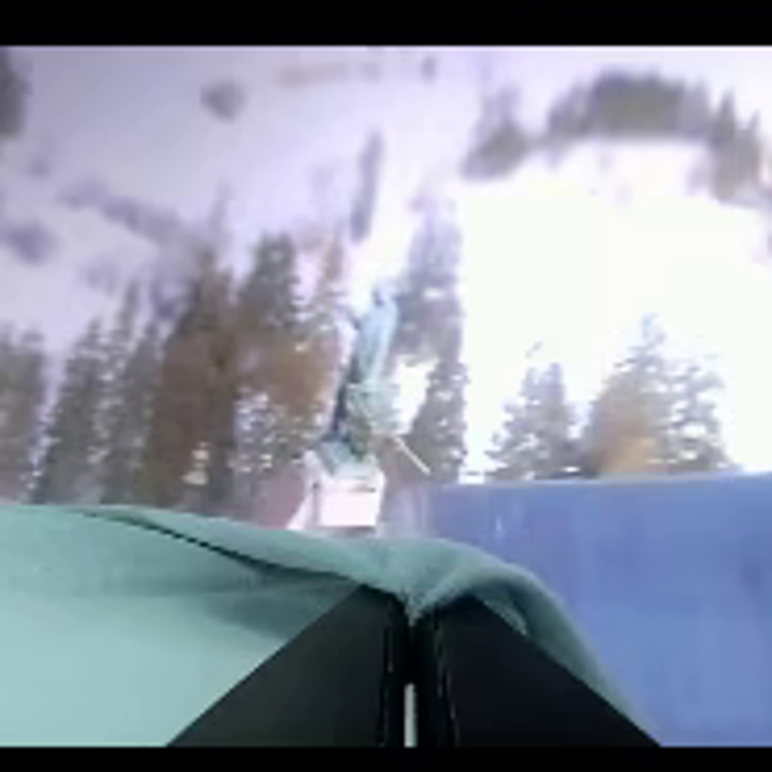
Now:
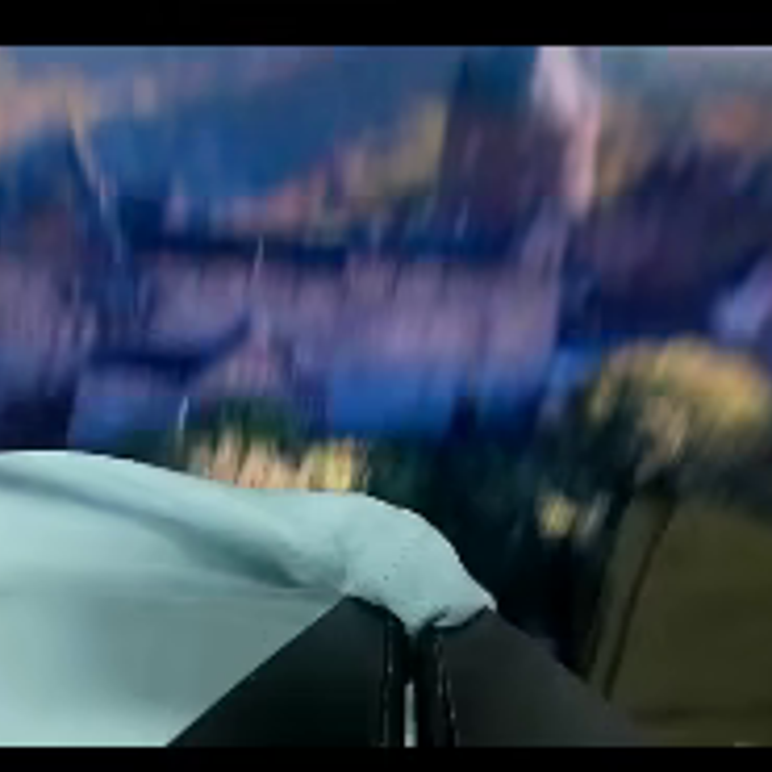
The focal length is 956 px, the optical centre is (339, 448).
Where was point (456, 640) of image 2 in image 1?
on the gripper
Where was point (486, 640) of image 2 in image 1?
on the gripper
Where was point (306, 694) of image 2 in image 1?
on the gripper
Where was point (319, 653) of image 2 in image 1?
on the gripper
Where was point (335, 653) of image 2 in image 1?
on the gripper
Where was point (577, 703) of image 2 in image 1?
on the gripper
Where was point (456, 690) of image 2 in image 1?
on the gripper
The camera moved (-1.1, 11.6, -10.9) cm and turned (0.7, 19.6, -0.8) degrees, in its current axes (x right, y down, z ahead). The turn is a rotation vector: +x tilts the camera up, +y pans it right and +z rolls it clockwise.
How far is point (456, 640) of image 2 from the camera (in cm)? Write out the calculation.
In image 1: it moves with the camera, so can't triangulate
Depth ≈ 13.2 cm
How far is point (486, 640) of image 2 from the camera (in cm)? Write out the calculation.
In image 1: it moves with the camera, so can't triangulate
Depth ≈ 13.1 cm
